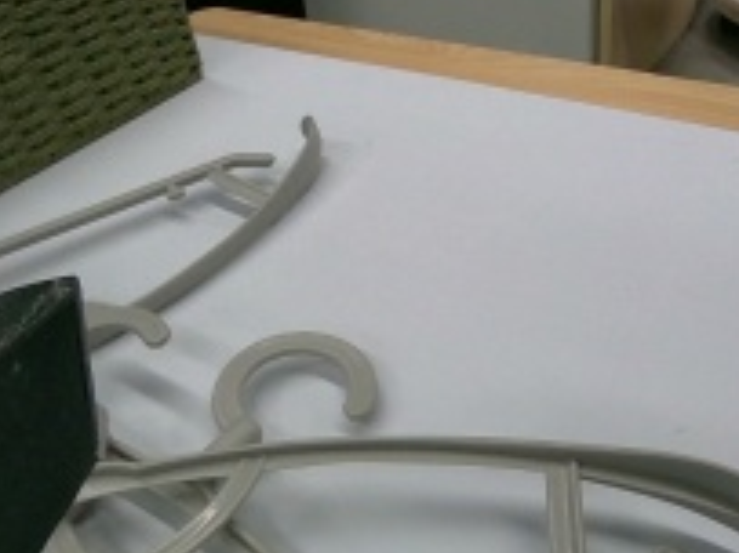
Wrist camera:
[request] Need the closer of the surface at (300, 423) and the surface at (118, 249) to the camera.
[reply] surface at (300, 423)
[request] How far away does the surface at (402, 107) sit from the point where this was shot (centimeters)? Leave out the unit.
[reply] 51.1
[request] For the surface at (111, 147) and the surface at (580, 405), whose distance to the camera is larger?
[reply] surface at (111, 147)
